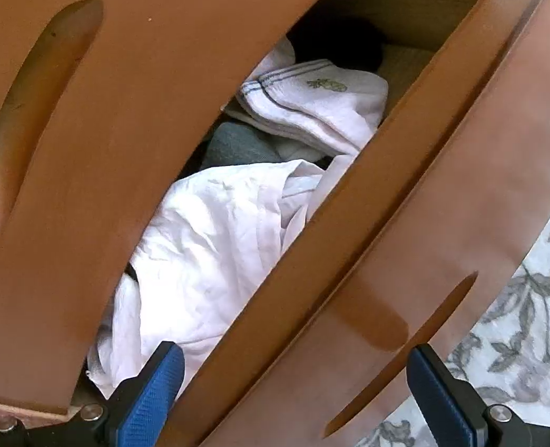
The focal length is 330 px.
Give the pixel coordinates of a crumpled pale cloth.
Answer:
(211, 257)

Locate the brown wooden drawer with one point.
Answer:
(401, 215)

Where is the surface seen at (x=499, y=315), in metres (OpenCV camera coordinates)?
(0.186, 0.072, 0.213)

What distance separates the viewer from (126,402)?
0.073 m

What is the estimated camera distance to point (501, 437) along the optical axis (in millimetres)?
49

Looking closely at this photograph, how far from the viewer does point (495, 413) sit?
0.058 meters

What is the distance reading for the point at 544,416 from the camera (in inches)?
5.88

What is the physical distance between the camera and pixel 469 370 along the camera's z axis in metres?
0.213

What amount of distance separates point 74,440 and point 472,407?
0.340 feet

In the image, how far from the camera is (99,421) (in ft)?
0.207

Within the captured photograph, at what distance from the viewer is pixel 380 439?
0.785 ft

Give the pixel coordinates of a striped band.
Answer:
[283,77]

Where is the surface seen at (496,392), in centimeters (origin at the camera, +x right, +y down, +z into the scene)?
(17.9, 13.2, 18.9)

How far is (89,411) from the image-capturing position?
0.218 feet

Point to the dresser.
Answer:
[32,268]
